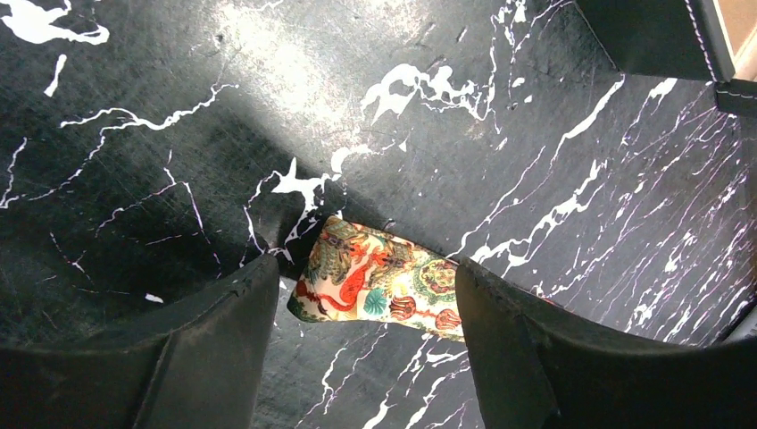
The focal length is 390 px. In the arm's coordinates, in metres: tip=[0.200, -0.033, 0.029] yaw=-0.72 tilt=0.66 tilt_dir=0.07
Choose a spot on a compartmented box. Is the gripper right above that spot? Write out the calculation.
Compartmented box: at (686, 39)
Where the gripper would land: (365, 264)
Offset right in the picture: about 0.135 m
Offset up in the picture: about 0.080 m
Picture right, in the arm's axes = (cos(yaw), sin(yaw)) = (cos(-0.72), sin(-0.72)) = (0.752, -0.659)
Picture up, in the arm's axes = (-sin(yaw), cos(yaw)) = (0.659, 0.752)
Move = offset right * picture right + offset up * picture up = 0.135 * (0.752, -0.659) + 0.080 * (0.659, 0.752) = (0.154, -0.029) m
New position = tip + move = (0.200, -0.033) + (0.154, -0.029) = (0.354, -0.062) m
Distance to move = sqrt(0.154^2 + (-0.029)^2) = 0.157 m
Lined up (within 0.02 m)? 0.157 >= 0.02, so no
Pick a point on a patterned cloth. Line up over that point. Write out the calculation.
Patterned cloth: at (377, 279)
Where the gripper would land: (365, 264)
Offset right in the picture: about 0.005 m
Offset up in the picture: about -0.009 m
Picture right, in the arm's axes = (cos(yaw), sin(yaw)) = (cos(-0.72), sin(-0.72)) = (0.752, -0.659)
Picture up, in the arm's axes = (-sin(yaw), cos(yaw)) = (0.659, 0.752)
Move = offset right * picture right + offset up * picture up = 0.005 * (0.752, -0.659) + (-0.009) * (0.659, 0.752) = (-0.002, -0.010) m
New position = tip + move = (0.200, -0.033) + (-0.002, -0.010) = (0.198, -0.043) m
Distance to move = sqrt((-0.002)^2 + (-0.010)^2) = 0.010 m
Lined up to begin with (within 0.02 m)? 0.010 < 0.02, so yes
